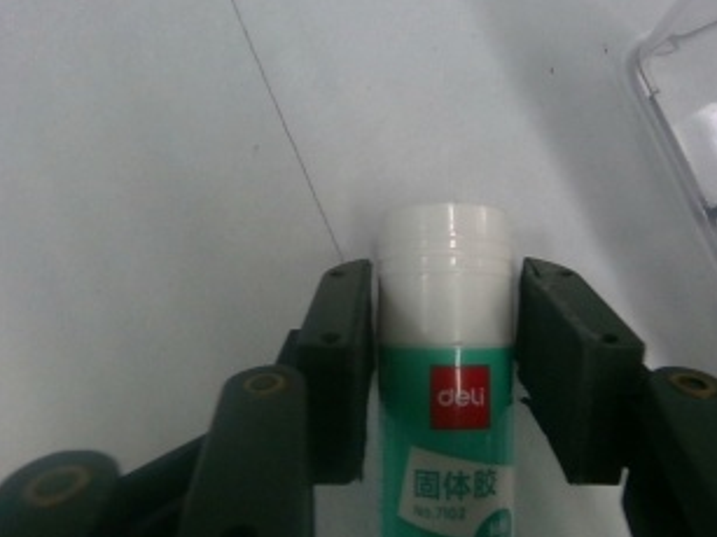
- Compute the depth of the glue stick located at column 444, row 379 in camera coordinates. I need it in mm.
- 74 millimeters
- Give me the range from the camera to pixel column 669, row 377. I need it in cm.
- 6.5 centimeters
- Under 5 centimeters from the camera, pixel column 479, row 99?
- no
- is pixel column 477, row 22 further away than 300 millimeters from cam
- no
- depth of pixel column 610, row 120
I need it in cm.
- 11.0 centimeters
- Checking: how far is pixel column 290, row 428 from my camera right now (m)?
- 0.059 meters
